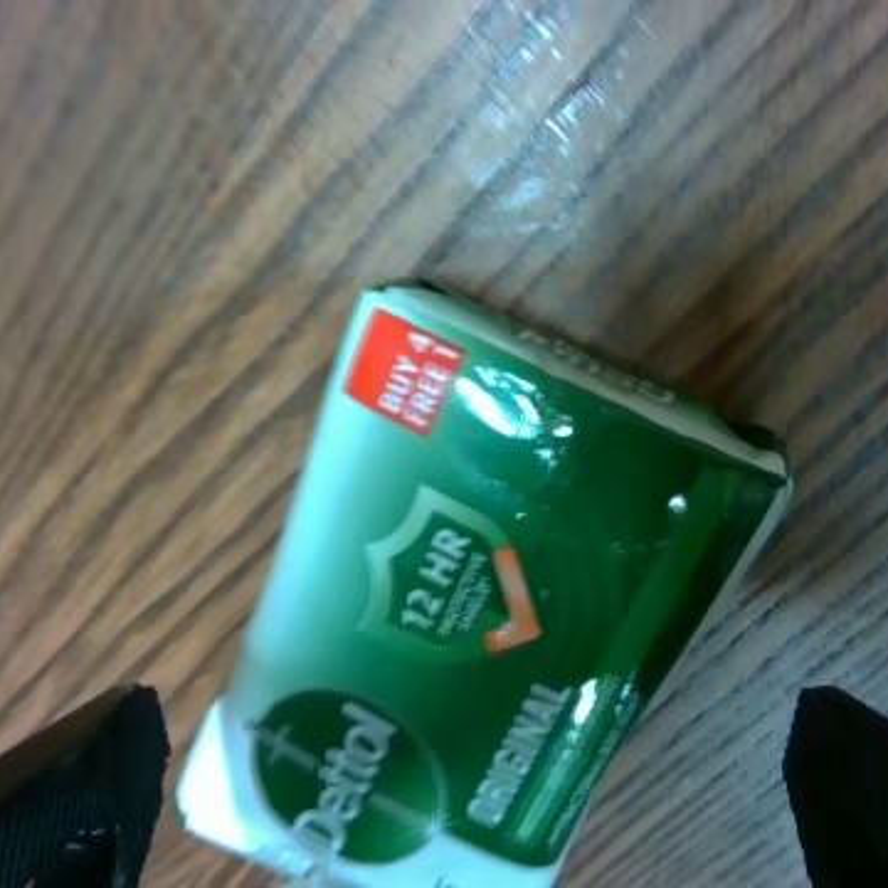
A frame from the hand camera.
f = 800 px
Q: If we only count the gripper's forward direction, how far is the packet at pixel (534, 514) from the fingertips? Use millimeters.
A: 6 millimeters ahead.
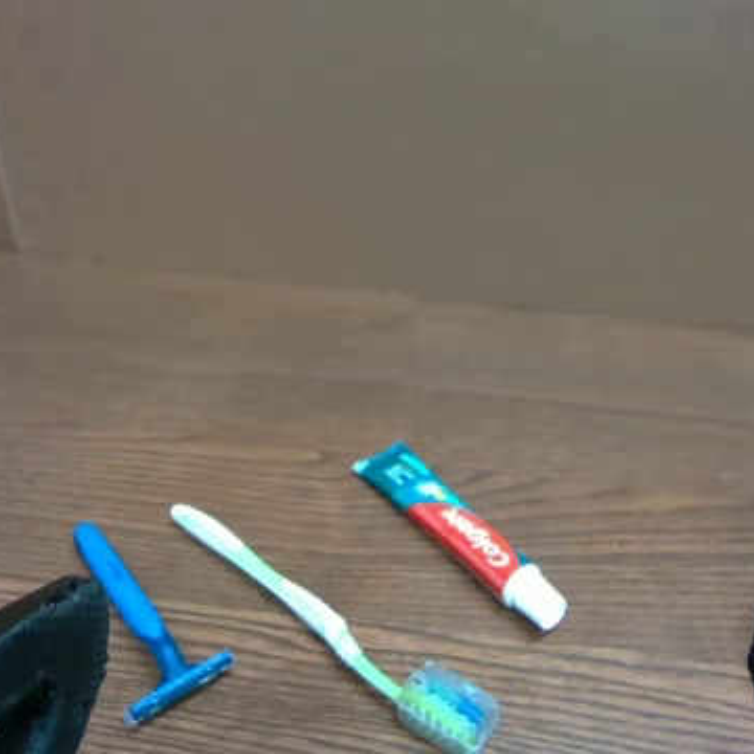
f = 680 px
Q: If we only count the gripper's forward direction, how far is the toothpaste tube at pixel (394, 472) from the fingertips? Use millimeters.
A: 246 millimeters ahead.
